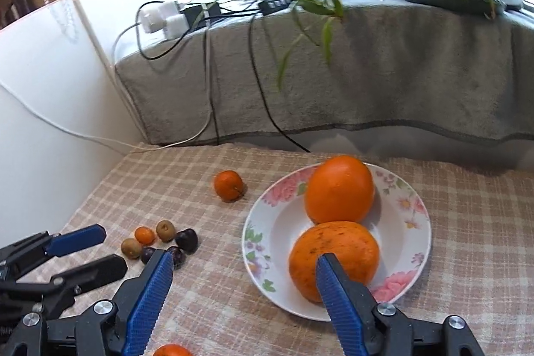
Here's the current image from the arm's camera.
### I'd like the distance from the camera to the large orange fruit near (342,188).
21.8 centimeters.

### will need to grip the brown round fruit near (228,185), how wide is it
3.6 centimeters.

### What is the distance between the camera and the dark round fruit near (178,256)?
28.7 centimeters.

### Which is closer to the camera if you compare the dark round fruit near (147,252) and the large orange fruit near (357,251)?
The large orange fruit.

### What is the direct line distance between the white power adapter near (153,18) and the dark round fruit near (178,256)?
36.3 centimeters.

